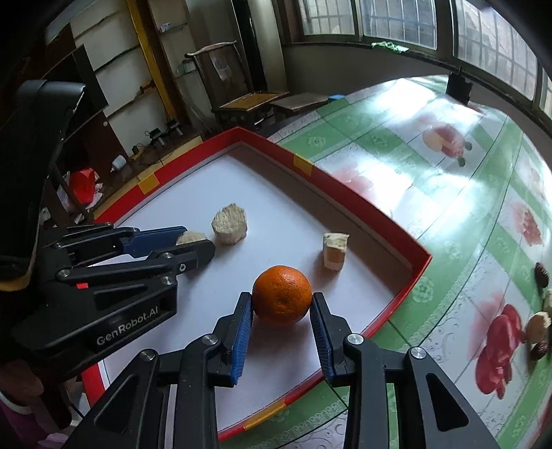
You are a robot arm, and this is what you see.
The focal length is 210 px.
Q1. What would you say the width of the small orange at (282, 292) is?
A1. ~3.3cm

